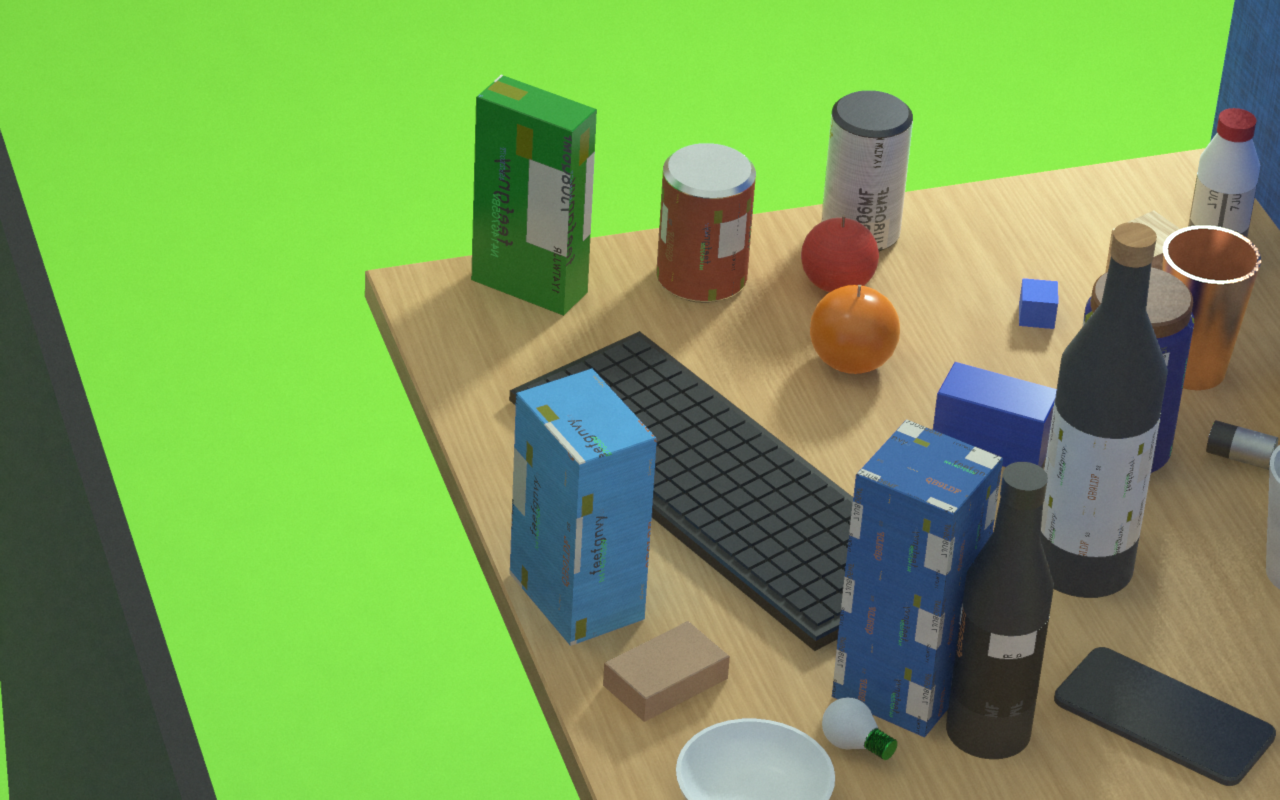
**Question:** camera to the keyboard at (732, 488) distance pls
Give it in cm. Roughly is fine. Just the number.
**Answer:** 282

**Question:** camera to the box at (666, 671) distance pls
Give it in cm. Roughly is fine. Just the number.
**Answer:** 265

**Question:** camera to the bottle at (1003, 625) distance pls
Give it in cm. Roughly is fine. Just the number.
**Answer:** 255

